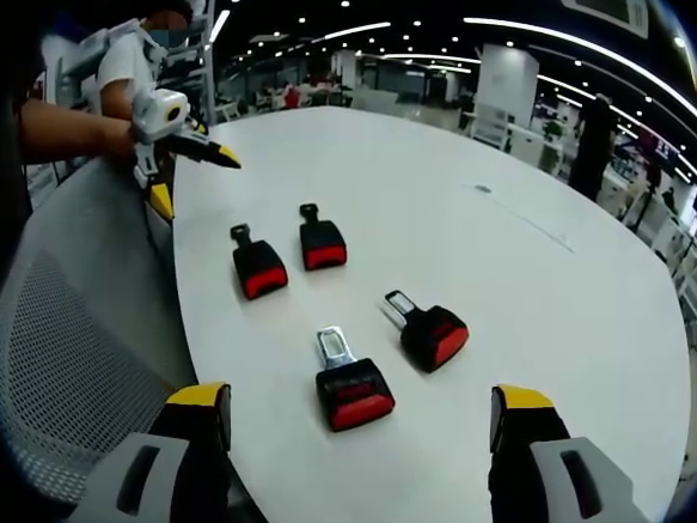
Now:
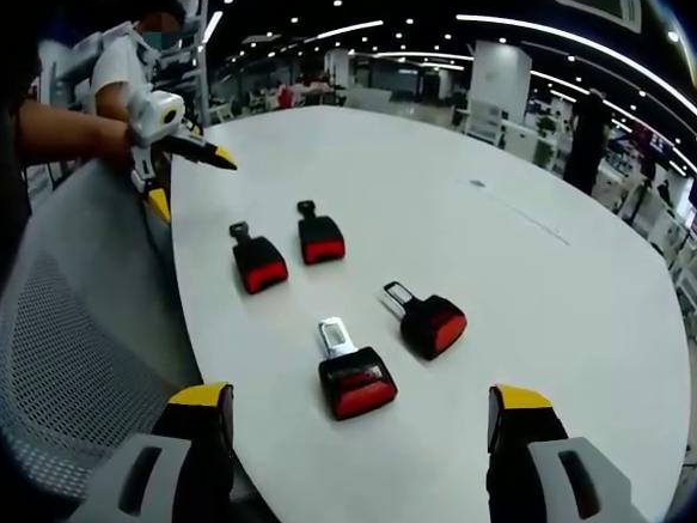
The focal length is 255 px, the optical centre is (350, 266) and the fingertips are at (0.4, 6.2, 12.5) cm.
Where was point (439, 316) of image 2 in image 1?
[441, 328]
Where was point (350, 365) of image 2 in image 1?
[348, 377]
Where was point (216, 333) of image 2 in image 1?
[215, 338]
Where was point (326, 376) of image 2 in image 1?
[324, 387]
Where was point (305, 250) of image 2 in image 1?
[306, 256]
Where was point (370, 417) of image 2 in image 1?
[366, 428]
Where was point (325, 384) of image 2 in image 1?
[322, 395]
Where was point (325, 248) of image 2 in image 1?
[327, 254]
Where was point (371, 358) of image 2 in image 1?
[369, 370]
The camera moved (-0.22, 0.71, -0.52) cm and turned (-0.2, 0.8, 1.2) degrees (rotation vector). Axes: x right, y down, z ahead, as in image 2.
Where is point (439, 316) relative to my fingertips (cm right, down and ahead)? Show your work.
In image 1: (441, 328)
Lens distortion: small
Corrected for the turn = (441, 328) rotated by (0.2, -0.8, -1.2) degrees = (438, 325)
Shift in y = 325 − 316 = 9 px, too small to triangulate
Depth ≈ 21.5 cm
Right of the camera ≈ 7.9 cm
Down from the camera ≈ 4.5 cm
From the fingertips = (right, down, depth) − fingertips = (7.9, 4.5, 21.5) − (0.4, 6.2, 12.5) = (7.5, -1.7, 9.0) cm
Between the fingers? no
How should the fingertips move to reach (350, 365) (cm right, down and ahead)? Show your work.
In image 1: (348, 377)
Lens distortion: too large to triangulate
Depth ≈ 18.8 cm
Right of the camera ≈ 0.0 cm
Down from the camera ≈ 7.8 cm
From the fingertips = (right, down, depth) − fingertips = (0.0, 7.8, 18.8) − (0.4, 6.2, 12.5) = (-0.4, 1.6, 6.3) cm
Between the fingers? no
